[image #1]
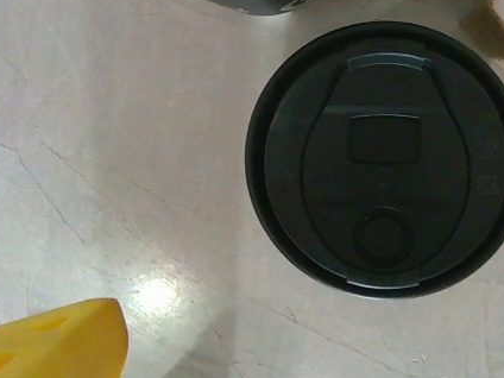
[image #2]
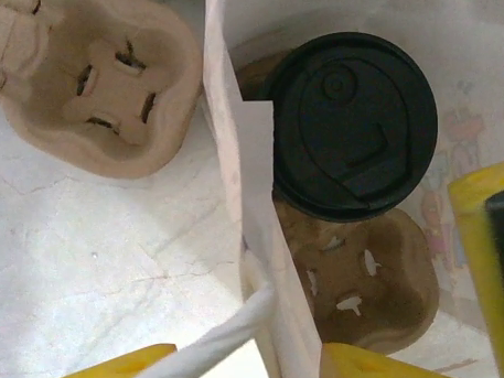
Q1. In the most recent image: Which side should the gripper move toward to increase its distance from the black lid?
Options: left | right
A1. left

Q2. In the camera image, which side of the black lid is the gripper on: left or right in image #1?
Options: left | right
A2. left

